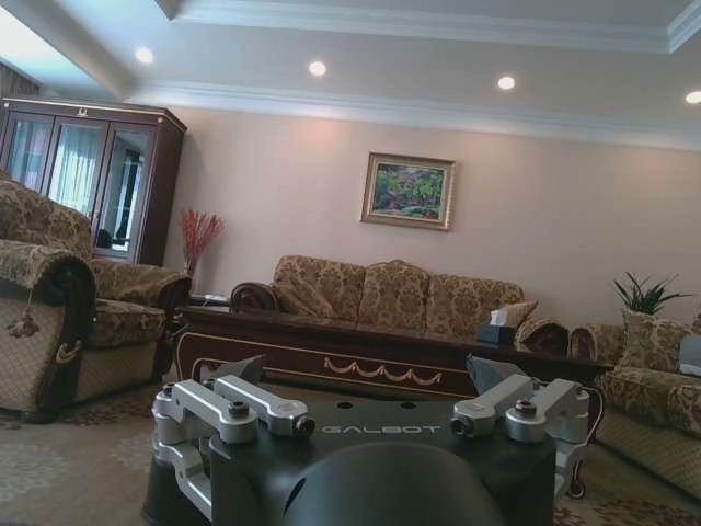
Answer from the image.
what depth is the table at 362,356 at Approx. 1.66 m.
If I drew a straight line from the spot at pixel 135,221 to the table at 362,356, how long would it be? Approx. 2.80 m.
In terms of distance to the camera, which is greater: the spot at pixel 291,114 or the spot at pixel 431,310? The spot at pixel 291,114.
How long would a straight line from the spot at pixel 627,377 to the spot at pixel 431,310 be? Approx. 1.55 m.
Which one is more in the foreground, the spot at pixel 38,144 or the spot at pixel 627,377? The spot at pixel 627,377.
